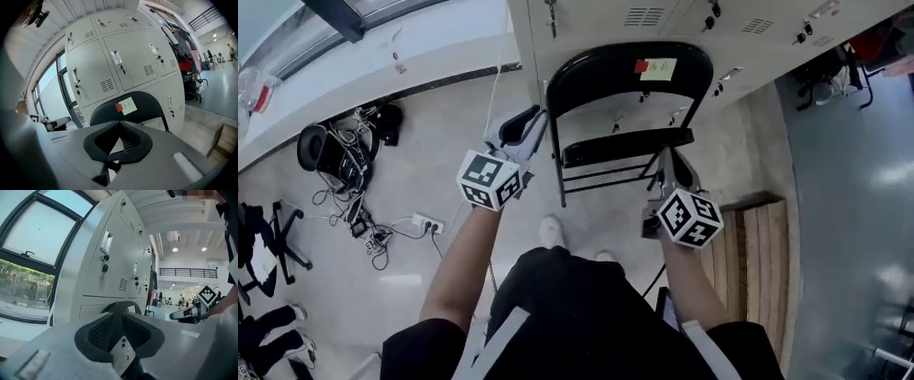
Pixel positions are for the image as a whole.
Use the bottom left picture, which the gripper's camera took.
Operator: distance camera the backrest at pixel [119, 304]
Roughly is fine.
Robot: 30cm, roughly.
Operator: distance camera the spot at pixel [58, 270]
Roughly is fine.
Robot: 60cm, roughly.
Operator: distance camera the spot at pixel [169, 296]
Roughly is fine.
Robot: 614cm, roughly.
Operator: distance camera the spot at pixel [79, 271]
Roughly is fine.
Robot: 16cm, roughly.
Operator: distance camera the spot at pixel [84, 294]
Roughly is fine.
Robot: 18cm, roughly.
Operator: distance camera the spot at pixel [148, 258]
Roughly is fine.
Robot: 79cm, roughly.
